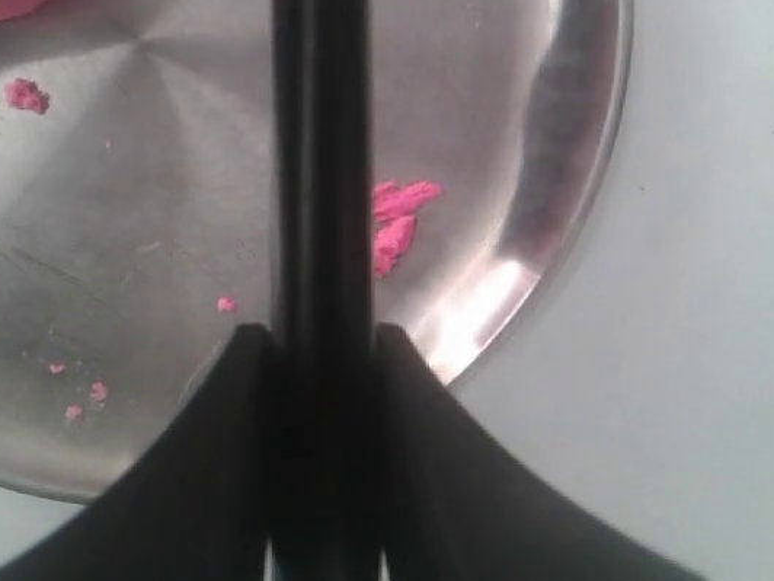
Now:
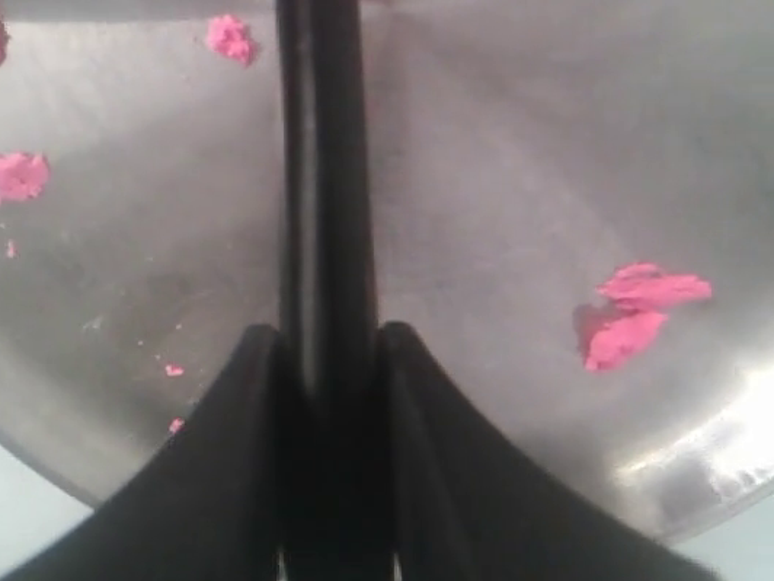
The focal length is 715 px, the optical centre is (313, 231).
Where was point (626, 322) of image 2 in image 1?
[385, 231]
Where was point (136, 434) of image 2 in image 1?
[40, 427]
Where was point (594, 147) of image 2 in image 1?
hidden
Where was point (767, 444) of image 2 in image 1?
[516, 292]
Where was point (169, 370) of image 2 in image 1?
[53, 369]
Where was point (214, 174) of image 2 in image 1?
[43, 204]
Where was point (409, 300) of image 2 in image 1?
[222, 259]
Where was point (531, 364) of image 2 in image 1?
hidden
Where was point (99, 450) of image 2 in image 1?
[12, 444]
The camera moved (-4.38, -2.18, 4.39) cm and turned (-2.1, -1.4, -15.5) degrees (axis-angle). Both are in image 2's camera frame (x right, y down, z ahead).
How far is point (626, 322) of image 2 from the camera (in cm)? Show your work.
Match in image 1: (385, 231)
Lens distortion: small
Corrected for the turn = (385, 231) rotated by (2.1, 1.4, 15.5) degrees = (403, 227)
Parallax in x = 403 − 626 = -223 px
Pixels from centre = 403 − 313 = 90 px
Depth = (focal length × move right − pixels from centre × move ahead) ÷ parallax = (715 × (-4.38) − 90 × 4.39) ÷ (-223) = (-3131.7 − 395.1) ÷ (-223) = -3526.8 ÷ (-223) = 15.8 cm
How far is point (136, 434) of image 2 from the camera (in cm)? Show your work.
Match in image 1: (40, 427)
Lens distortion: small
Corrected for the turn = (40, 427) rotated by (2.1, 1.4, 15.5) degrees = (23, 322)
Parallax in x = 23 − 136 = -113 px
Pixels from centre = 23 − 313 = -290 px
Depth = (focal length × move right − pixels from centre × move ahead) ÷ parallax = (715 × (-4.38) − (-290) × 4.39) ÷ (-113) = (-3131.7 − (-1273.1)) ÷ (-113) = -1858.6 ÷ (-113) = 16.4 cm
